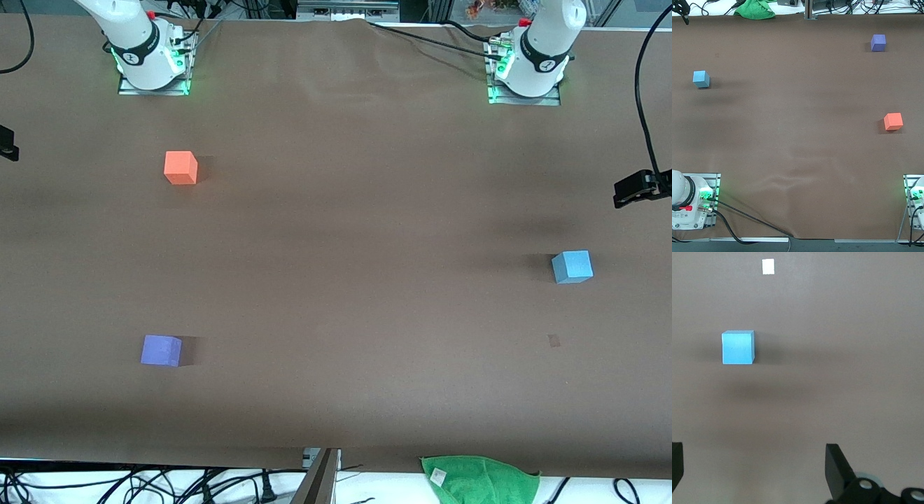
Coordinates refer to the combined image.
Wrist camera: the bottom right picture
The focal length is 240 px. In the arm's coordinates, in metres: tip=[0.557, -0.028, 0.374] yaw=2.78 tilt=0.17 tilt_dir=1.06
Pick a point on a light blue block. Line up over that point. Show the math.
Light blue block: at (738, 347)
Where the gripper would land: (770, 341)
Gap right in the image ≈ -0.061 m
Gap up in the image ≈ 0.001 m
Image right, in the arm's axes = (cos(yaw), sin(yaw)) = (cos(2.78), sin(2.78)) = (-0.935, 0.354)
Image up, in the arm's axes = (-sin(yaw), cos(yaw)) = (-0.354, -0.935)
Move = gap right * image right + gap up * image up = -0.061 * (-0.935, 0.354) + 0.001 * (-0.354, -0.935) = (0.057, -0.023) m
Target = tip + move = (0.557, -0.028) + (0.057, -0.023) = (0.614, -0.051) m
Length of the move = sqrt(0.057^2 + (-0.023)^2) = 0.061 m
Already lined up (within 0.02 m)? 0.061 >= 0.02, so no
